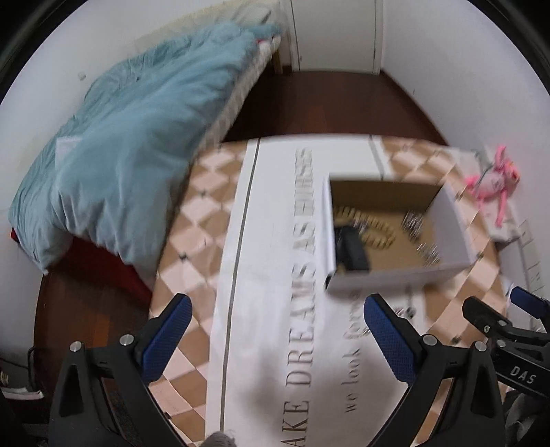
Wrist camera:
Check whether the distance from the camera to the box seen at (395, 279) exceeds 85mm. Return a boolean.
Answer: True
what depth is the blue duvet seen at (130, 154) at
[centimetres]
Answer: 24.7cm or so.
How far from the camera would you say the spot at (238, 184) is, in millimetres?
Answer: 347mm, roughly.
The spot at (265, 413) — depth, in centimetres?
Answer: The depth is 17.7cm.
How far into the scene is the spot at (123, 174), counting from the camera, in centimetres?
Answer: The spot at (123, 174) sits about 24.1cm away.
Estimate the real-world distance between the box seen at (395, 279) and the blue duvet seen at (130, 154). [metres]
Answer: 0.388m or so.
